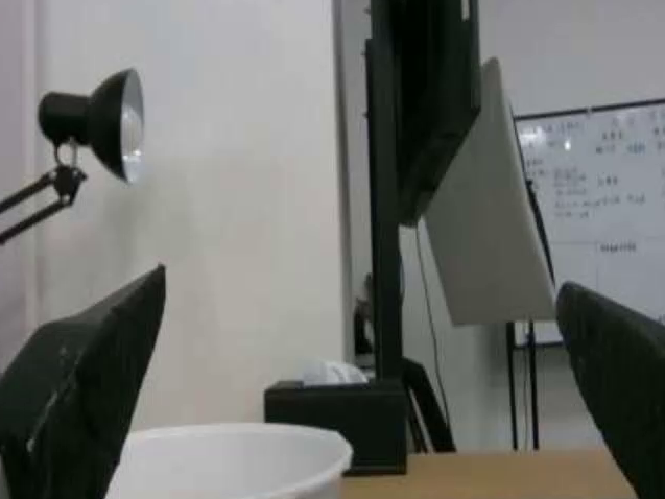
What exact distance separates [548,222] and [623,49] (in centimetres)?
85.6

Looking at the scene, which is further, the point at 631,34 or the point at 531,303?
the point at 631,34

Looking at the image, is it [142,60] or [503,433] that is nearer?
[142,60]

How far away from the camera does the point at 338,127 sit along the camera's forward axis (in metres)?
0.92

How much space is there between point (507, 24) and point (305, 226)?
2.50 m

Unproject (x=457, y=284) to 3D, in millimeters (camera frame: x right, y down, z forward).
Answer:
(486, 106, 2003)

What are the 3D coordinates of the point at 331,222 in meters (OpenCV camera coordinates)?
(-0.004, -0.032, 0.854)

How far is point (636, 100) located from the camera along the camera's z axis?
2.83 m

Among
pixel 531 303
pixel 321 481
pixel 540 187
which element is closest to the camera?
pixel 321 481

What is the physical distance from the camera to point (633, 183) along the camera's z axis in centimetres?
272.2

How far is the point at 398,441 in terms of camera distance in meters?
0.69

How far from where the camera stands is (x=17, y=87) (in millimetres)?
867

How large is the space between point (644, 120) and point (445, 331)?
1.33 metres

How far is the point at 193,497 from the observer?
0.43 meters

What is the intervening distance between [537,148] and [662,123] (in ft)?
2.15

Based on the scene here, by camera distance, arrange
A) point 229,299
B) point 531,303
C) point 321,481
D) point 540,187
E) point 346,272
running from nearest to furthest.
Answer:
1. point 321,481
2. point 229,299
3. point 346,272
4. point 531,303
5. point 540,187

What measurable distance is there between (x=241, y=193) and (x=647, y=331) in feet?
2.63

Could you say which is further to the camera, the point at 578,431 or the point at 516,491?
the point at 578,431

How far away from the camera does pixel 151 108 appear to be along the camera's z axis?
2.917ft

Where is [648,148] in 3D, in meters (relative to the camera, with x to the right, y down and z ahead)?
(1.655, -0.392, 2.733)

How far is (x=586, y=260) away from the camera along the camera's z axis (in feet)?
9.01

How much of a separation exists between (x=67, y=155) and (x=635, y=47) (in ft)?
9.93

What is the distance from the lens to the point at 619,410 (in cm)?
10.5
